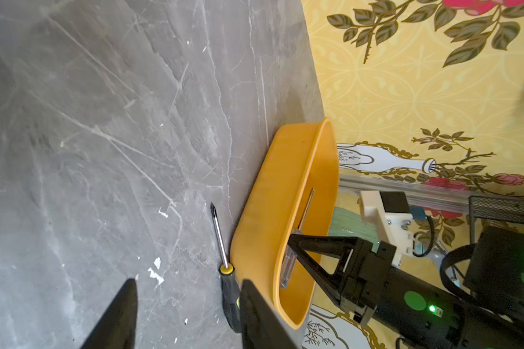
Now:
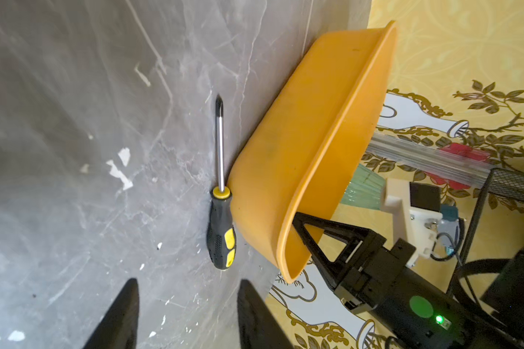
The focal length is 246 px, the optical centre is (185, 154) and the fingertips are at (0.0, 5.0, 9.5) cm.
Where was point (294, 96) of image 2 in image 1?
[266, 181]
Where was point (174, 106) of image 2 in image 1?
[183, 222]
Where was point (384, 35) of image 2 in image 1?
[320, 127]
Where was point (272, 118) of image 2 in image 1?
[253, 200]
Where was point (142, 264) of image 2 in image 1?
[175, 338]
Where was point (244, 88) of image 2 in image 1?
[228, 191]
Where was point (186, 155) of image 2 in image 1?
[195, 250]
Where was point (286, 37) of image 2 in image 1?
[252, 147]
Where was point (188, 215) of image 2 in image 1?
[204, 292]
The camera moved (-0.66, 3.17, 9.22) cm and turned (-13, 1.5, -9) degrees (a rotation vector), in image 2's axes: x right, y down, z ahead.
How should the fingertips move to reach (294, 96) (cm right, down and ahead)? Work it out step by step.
Match in image 1: (266, 181)
Lens distortion: small, but non-square pixels can throw off triangulation
Depth by eye ≈ 21.9 cm
Right of the camera ≈ 9.7 cm
Down from the camera ≈ -4.8 cm
Offset = (right, down, depth) - fingertips = (9.7, -4.8, 21.9) - (0.0, 5.0, 9.5) = (9.7, -9.8, 12.4) cm
Between the fingers? no
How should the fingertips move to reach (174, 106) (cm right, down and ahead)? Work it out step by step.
Match in image 1: (183, 222)
Lens distortion: small, but non-square pixels can throw off triangulation
Depth by eye ≈ 14.5 cm
Right of the camera = (x - centre x) * depth / focal length = (174 - 185) * 14.5 / 246 = -0.6 cm
Down from the camera = (y - centre y) * depth / focal length = (106 - 154) * 14.5 / 246 = -2.8 cm
Offset = (right, down, depth) - fingertips = (-0.6, -2.8, 14.5) - (0.0, 5.0, 9.5) = (-0.6, -7.8, 5.0) cm
Between the fingers? no
